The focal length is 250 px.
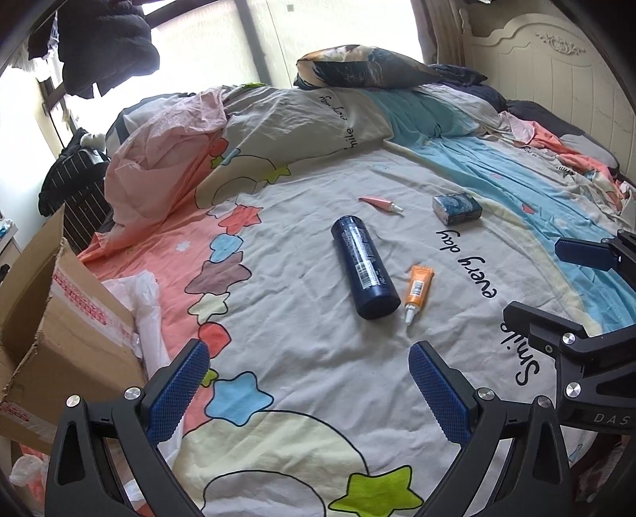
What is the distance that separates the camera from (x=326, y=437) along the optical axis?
6.35 inches

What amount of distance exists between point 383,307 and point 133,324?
12.03 inches

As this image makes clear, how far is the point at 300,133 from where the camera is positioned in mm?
444

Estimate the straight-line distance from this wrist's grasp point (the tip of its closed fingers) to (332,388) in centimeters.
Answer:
8.9

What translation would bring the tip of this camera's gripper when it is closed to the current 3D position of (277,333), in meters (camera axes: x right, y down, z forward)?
(-0.030, 0.025, 0.104)

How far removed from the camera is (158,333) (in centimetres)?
23.4

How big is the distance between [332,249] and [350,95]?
0.465m

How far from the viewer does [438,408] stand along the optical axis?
7.4 centimetres

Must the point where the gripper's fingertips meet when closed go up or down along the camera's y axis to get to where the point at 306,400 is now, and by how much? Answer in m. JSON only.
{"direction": "down", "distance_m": 0.073}

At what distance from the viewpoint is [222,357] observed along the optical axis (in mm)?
229

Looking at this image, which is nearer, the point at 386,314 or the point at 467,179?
the point at 386,314

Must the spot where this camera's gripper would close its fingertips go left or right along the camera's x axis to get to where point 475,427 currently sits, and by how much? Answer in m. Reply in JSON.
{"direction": "right", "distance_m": 0.052}

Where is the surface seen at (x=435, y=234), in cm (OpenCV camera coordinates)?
(16.1, -4.8, 27.8)

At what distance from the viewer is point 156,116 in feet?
1.320

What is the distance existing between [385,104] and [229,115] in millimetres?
380

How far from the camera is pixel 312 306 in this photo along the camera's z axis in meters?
0.249

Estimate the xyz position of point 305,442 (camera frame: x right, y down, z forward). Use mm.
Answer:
(-3, 135, 161)

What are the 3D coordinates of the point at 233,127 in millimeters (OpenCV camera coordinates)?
(-167, -322, 457)

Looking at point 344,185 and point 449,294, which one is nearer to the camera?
point 449,294

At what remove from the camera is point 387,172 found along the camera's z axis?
39.6cm

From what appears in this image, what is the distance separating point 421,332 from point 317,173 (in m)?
0.359

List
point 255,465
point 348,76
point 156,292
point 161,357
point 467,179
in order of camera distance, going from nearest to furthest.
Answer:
point 255,465 < point 161,357 < point 156,292 < point 467,179 < point 348,76

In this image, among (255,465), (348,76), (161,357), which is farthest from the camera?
(348,76)

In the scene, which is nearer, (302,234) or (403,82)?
(302,234)

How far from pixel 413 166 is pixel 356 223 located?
23.9cm

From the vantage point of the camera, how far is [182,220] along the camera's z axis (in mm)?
445

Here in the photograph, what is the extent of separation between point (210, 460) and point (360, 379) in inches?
6.13
